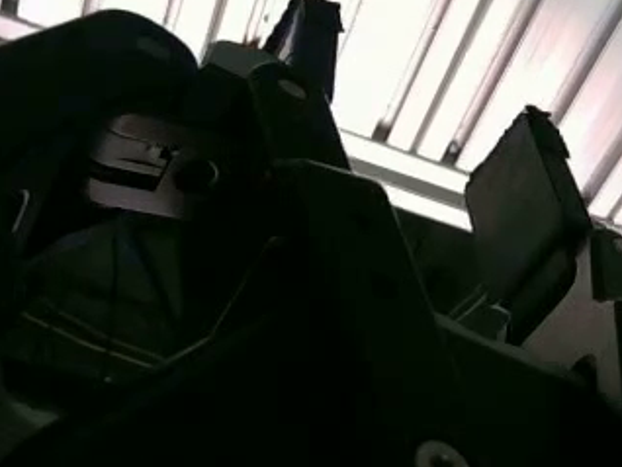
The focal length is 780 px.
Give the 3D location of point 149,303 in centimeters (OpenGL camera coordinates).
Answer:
(-32.6, -14.0, -164.1)

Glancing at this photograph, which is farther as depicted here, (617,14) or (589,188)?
(589,188)

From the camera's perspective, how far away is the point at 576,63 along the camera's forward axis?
0.37 meters

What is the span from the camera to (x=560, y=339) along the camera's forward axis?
10.8 centimetres

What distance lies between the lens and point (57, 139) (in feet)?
0.28

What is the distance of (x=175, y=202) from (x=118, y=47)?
0.070 ft

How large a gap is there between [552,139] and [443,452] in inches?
3.37

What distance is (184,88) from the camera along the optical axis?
104 mm

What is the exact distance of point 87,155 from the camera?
0.10m

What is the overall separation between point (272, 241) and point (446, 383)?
0.03 metres

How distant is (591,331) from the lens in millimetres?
100

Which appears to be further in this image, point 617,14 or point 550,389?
point 617,14

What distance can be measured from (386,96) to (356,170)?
0.160 ft

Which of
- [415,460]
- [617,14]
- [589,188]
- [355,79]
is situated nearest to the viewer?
[415,460]

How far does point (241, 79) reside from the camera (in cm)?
11.2

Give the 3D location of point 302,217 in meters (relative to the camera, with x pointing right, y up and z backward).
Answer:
(-0.001, 0.002, -0.086)

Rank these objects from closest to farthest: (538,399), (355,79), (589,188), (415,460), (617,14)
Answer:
(415,460)
(538,399)
(617,14)
(355,79)
(589,188)

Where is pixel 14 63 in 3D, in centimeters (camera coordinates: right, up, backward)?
(-3.4, 2.0, -9.0)

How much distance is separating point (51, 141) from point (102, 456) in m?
0.04

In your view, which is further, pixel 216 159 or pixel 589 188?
pixel 589 188

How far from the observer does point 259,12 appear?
37.7 cm

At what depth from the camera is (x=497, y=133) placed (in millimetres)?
403

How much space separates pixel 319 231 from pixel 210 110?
0.03 m
